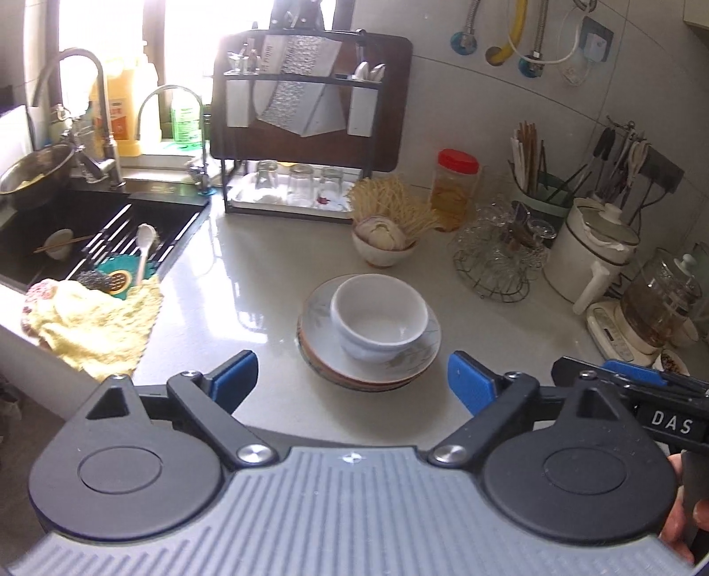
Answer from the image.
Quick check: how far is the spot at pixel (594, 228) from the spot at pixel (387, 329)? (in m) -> Looks like 0.455 metres.
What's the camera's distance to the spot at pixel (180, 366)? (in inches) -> Maybe 15.4 inches.
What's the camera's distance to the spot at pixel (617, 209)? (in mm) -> Depth: 515 millimetres.
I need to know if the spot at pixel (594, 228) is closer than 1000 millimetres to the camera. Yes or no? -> Yes
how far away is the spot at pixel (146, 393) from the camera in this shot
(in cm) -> It's roughly 7.9 centimetres from the lens.
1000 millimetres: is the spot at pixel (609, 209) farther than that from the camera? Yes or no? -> No
